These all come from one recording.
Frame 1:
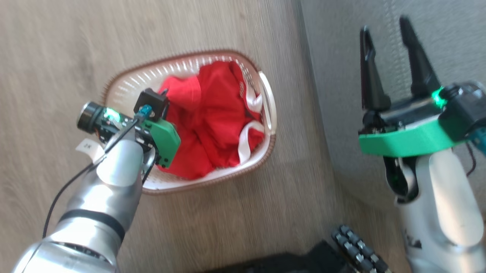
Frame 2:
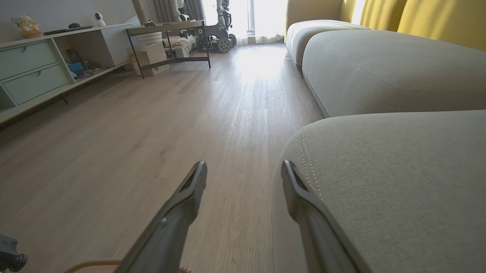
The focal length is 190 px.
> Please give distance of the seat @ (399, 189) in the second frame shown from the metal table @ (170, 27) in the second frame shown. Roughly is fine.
~82 inches
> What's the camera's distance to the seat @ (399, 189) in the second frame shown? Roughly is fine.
~8 inches
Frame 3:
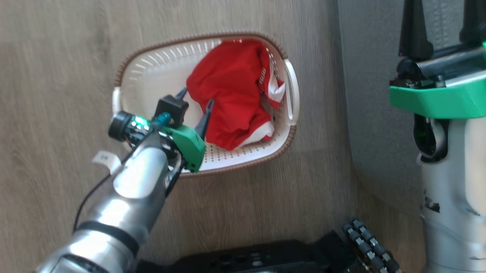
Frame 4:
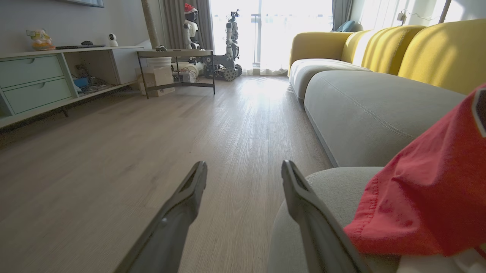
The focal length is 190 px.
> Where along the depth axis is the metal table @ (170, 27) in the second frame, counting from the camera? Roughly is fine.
~69 inches
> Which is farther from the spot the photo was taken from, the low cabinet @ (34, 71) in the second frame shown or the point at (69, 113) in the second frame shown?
the point at (69, 113) in the second frame shown
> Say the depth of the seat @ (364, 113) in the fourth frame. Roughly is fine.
~24 inches
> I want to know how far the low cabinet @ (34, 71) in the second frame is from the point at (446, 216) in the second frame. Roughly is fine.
~75 inches
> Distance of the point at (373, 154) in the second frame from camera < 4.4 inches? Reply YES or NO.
NO
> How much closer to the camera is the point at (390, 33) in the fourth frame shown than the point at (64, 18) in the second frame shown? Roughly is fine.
11 inches
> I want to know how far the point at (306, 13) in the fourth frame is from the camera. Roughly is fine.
~122 inches
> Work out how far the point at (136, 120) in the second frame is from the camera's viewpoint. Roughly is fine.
~47 inches
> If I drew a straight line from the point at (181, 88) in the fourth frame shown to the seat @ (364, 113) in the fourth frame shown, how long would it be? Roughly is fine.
~92 inches
